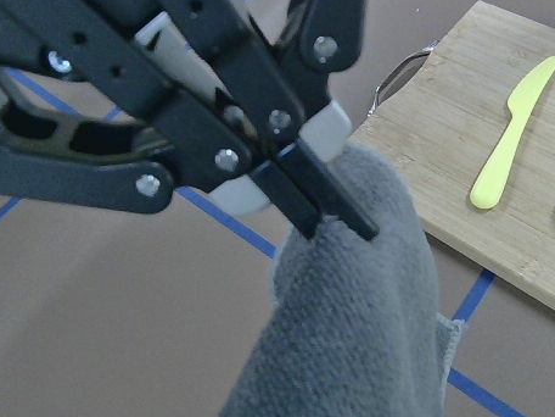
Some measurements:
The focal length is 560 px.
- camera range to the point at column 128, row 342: 455 mm
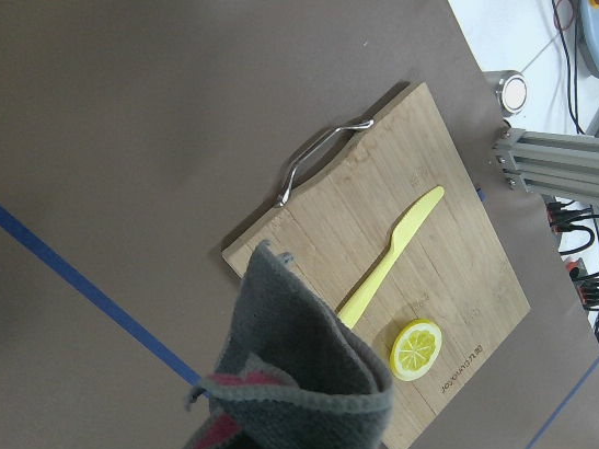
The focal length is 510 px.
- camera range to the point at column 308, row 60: 418 mm
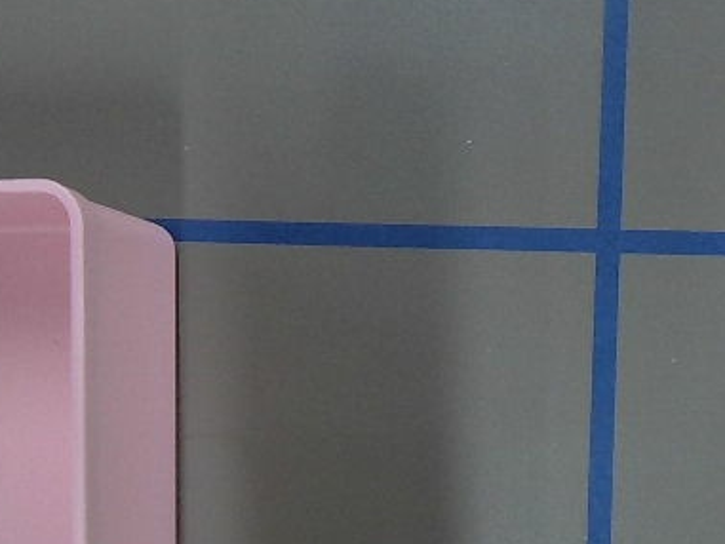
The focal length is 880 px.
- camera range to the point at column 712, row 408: 359 mm
